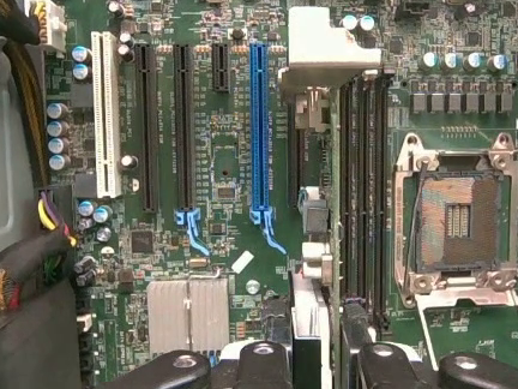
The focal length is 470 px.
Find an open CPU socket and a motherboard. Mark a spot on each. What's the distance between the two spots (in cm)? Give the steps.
Open CPU socket: at (462, 220), depth ≈ 27.8 cm
Motherboard: at (217, 172), depth ≈ 26.5 cm
Gap in the image plane ≈ 14.5 cm
Depth gap = 27.8 - 26.5 = 1.3 cm
Total distance = √(gap in the image plane² + depth gap²) = √(14.5² + 1.3²) = 14.6 cm
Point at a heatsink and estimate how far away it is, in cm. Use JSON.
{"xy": [190, 316], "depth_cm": 26.3}
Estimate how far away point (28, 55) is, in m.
0.23
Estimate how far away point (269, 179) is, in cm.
26.5
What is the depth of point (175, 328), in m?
0.26
